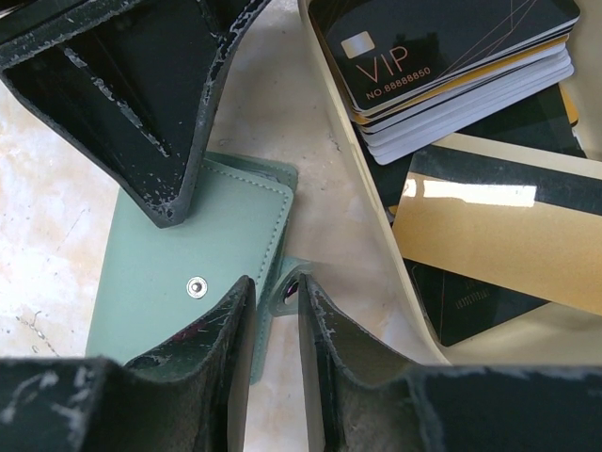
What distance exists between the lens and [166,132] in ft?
0.435

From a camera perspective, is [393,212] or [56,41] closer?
[56,41]

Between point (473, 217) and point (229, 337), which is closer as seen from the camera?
point (229, 337)

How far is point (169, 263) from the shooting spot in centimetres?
17.0

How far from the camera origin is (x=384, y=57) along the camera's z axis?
153 millimetres

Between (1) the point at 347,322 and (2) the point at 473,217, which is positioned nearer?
(1) the point at 347,322

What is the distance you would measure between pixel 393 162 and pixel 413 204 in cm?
1.9

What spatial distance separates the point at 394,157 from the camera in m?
0.164

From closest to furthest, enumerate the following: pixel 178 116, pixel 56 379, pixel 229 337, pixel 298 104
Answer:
1. pixel 56 379
2. pixel 229 337
3. pixel 178 116
4. pixel 298 104

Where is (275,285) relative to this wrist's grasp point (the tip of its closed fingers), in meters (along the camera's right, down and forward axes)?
(-0.002, 0.005, 0.030)

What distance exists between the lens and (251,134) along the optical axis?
0.187 metres

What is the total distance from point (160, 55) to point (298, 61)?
0.084 metres

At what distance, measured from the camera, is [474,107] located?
0.163 m

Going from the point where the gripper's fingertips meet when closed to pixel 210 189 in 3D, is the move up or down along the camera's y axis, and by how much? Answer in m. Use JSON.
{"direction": "up", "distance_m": 0.037}

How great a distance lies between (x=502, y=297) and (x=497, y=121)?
0.073m

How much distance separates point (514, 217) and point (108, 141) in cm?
15.0

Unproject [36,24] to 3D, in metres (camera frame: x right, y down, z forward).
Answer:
(-0.067, -0.051, 0.099)

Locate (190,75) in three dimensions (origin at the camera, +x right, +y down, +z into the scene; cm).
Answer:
(-3.3, -4.4, 11.9)

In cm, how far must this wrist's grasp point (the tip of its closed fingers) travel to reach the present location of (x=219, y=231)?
3.8

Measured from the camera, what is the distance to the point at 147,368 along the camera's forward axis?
2.66 inches

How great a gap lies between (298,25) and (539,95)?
10.6cm

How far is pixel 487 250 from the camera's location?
16.0cm

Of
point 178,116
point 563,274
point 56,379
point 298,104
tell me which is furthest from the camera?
point 298,104

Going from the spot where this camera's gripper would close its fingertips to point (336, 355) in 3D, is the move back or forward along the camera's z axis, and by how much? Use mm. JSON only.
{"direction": "back", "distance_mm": 70}

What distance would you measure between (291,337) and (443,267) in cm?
7.5

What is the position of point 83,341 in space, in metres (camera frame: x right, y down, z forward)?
(-0.106, 0.056, 0.193)

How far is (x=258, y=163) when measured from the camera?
0.611ft
